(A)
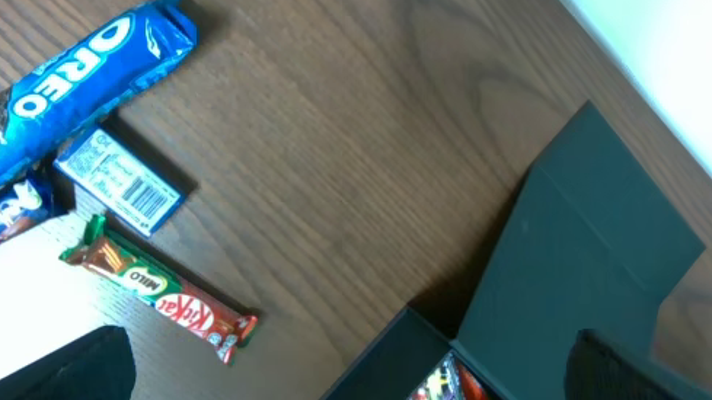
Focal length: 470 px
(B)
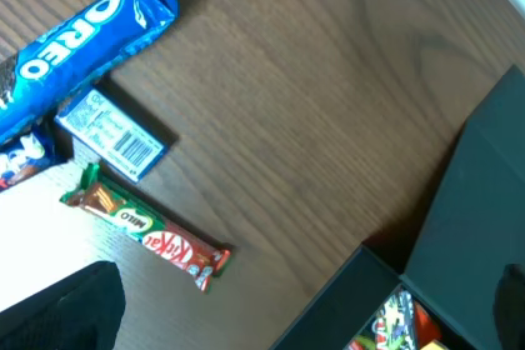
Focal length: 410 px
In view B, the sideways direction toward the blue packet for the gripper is left.
